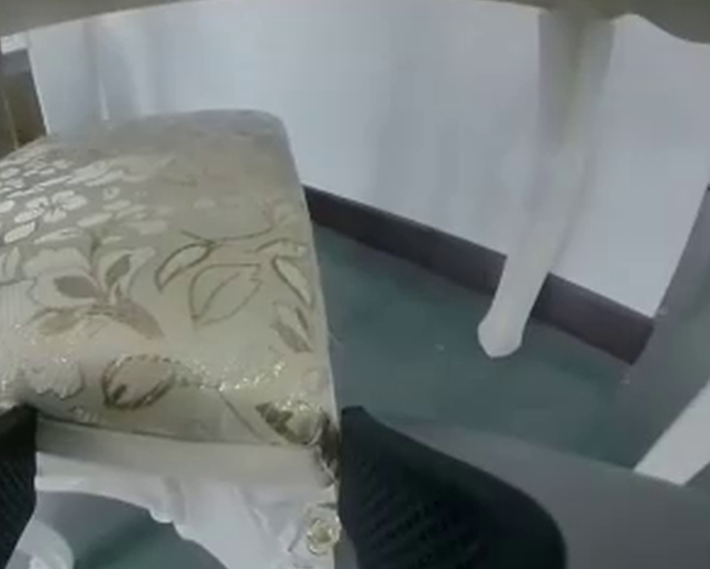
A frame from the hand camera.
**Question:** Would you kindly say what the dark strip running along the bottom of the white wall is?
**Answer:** It is a baseboard, also called a skirting board.

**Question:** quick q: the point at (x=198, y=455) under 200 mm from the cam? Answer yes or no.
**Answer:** Yes.

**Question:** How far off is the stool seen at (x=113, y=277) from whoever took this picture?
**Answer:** 82 mm.

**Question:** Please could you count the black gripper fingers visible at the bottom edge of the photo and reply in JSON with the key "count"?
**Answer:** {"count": 2}

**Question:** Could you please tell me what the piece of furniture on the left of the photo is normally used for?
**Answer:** It is normally used for sitting on.

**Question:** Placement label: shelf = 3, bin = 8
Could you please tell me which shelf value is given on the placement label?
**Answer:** The shelf value on the label is 3.

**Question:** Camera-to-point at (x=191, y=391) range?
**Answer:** 72 mm.

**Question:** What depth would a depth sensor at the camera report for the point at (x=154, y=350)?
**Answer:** 73 mm.

